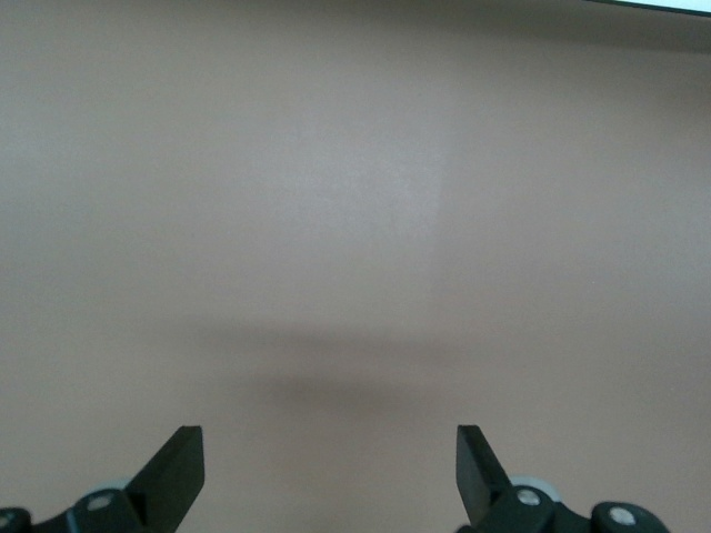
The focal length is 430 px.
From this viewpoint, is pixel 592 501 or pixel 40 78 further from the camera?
pixel 592 501

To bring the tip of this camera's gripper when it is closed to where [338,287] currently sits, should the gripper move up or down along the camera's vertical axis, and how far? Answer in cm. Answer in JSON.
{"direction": "up", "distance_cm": 4.2}

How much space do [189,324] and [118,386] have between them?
0.130 metres

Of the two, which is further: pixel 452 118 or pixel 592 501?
pixel 592 501

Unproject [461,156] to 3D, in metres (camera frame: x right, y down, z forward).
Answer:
(0.133, -0.150, 0.558)

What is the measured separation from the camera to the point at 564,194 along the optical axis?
56.4 centimetres

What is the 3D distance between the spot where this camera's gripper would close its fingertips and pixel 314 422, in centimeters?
44.4

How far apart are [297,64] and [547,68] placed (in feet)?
1.055

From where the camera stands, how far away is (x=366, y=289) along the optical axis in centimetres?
56.9

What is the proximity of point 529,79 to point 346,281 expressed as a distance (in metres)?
0.353

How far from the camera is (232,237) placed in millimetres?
562

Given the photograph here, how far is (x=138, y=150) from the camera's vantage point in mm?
552

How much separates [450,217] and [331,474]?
384mm

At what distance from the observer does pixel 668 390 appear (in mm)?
586

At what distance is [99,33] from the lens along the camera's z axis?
54.0 centimetres

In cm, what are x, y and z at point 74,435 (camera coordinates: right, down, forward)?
(-38.5, 22.3, 57.8)

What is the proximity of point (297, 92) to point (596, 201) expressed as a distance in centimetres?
41.6

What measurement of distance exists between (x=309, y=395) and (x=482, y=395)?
0.769 ft

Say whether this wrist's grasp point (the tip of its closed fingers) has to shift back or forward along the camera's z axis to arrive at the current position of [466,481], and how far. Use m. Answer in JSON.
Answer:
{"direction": "back", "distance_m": 0.028}

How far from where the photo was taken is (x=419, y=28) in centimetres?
54.5

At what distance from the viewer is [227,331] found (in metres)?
0.571

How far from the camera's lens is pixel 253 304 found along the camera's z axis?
0.569m

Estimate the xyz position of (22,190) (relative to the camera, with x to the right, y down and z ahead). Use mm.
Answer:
(-436, -105, 554)

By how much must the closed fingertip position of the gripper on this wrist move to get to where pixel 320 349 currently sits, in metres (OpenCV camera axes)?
(-0.041, 0.042, 0.410)
